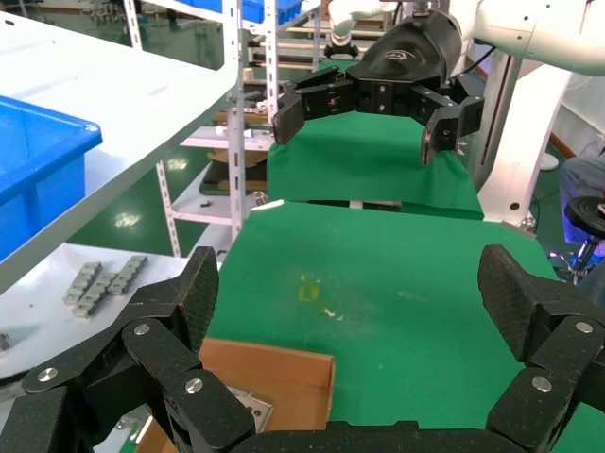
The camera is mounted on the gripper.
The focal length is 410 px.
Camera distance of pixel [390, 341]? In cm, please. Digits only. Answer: 58.8
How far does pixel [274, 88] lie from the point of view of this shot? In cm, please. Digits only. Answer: 144.7
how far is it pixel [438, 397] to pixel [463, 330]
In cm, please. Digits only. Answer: 13.1
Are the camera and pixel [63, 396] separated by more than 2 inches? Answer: Yes.
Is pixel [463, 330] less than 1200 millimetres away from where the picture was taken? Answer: Yes.
